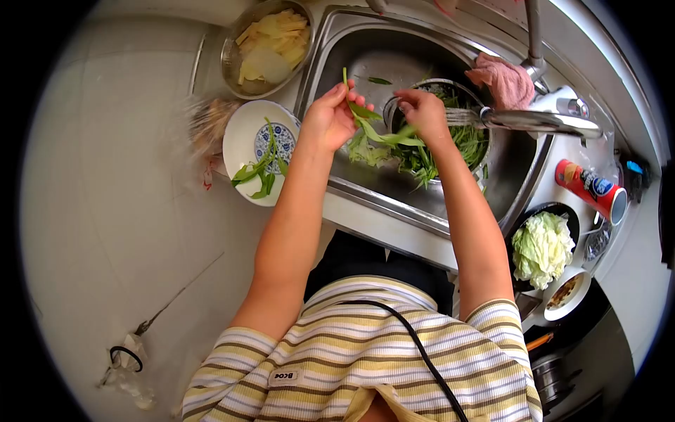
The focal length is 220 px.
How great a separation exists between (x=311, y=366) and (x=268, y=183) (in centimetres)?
40.5

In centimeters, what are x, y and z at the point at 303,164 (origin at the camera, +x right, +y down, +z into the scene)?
(-6.3, -7.3, 29.9)

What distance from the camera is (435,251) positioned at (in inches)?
20.03

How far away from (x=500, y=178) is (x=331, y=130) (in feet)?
1.625

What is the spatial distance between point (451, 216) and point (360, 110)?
0.704ft

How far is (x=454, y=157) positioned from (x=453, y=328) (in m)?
0.238

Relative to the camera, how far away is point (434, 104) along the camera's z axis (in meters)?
0.289

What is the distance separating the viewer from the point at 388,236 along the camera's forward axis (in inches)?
20.20

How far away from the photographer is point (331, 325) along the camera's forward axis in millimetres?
241

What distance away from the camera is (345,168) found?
604mm

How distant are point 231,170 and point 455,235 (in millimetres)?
506

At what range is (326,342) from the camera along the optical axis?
0.207 meters

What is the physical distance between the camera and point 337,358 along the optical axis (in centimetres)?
19.3

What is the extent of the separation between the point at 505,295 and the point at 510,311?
4.7 cm

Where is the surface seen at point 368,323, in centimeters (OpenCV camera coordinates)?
(2.5, 13.4, 24.2)

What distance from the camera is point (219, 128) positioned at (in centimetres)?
38.9

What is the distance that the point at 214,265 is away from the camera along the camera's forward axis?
87.6 centimetres

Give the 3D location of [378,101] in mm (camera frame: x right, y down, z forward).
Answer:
(86, -315, 534)
